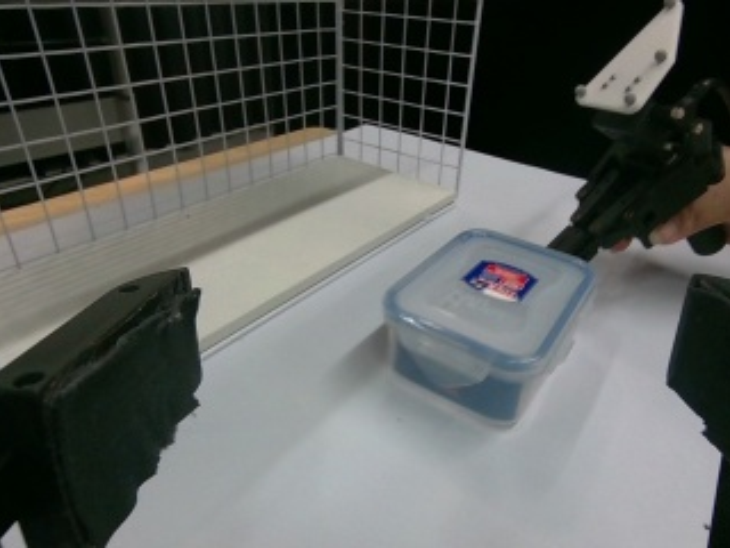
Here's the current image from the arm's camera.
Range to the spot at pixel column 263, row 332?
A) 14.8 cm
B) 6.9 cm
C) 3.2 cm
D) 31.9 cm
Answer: D)
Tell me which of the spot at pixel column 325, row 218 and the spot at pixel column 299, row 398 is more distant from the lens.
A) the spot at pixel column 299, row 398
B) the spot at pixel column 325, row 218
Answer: B)
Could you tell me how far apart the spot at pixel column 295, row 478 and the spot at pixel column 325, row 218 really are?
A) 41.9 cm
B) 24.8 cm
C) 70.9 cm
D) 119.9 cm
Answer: B)
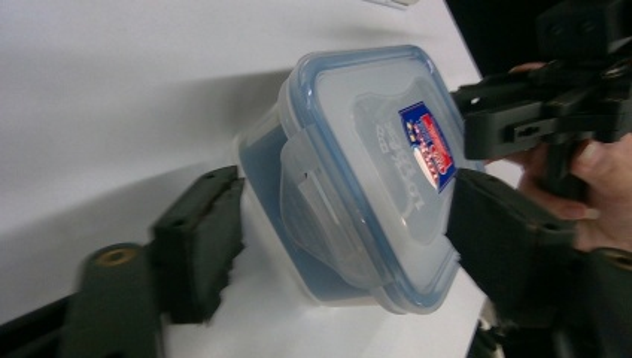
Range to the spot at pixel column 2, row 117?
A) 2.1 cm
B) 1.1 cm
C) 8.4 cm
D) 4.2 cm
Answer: C)
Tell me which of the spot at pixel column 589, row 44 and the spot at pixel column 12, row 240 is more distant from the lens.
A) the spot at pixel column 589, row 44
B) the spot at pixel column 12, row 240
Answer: A)
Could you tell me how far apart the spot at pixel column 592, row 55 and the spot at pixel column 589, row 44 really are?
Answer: 0.7 cm
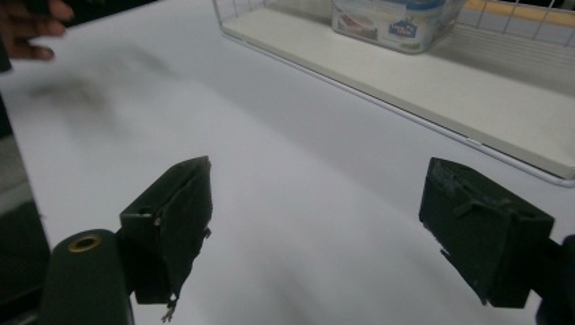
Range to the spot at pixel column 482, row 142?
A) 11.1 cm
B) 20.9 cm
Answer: B)
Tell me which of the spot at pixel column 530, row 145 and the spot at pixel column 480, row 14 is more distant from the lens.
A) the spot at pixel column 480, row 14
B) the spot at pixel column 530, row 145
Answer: A)
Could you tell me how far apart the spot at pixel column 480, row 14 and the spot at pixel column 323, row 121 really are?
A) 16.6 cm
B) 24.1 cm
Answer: B)
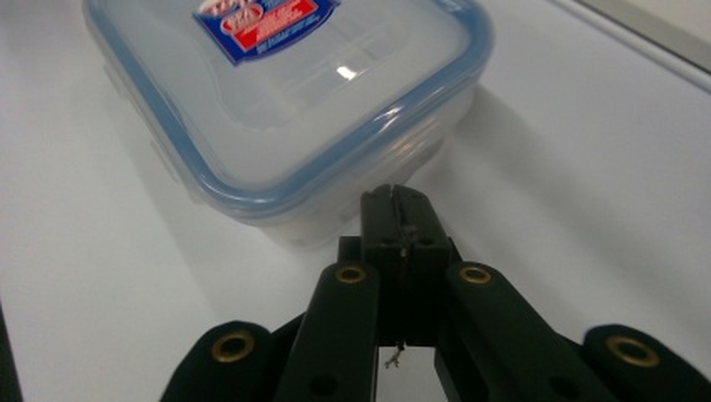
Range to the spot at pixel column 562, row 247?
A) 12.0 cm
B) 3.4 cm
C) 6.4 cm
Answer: A)
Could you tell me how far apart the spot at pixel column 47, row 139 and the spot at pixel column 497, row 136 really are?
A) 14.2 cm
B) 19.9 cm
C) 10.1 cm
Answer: B)
